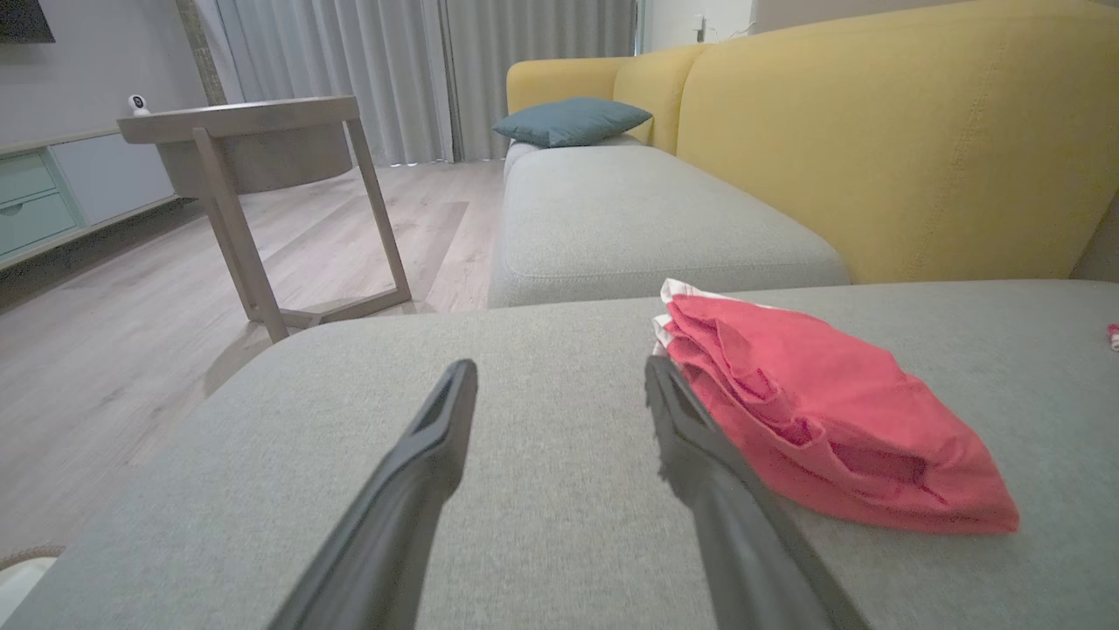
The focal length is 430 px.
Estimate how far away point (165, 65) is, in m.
2.41
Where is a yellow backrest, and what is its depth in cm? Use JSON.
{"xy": [914, 125], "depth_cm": 56.3}
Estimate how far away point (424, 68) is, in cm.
319.3
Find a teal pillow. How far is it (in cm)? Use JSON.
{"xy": [577, 121], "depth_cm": 158.3}
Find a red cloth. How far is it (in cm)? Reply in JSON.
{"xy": [844, 431], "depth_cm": 19.7}
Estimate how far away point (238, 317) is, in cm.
126.9
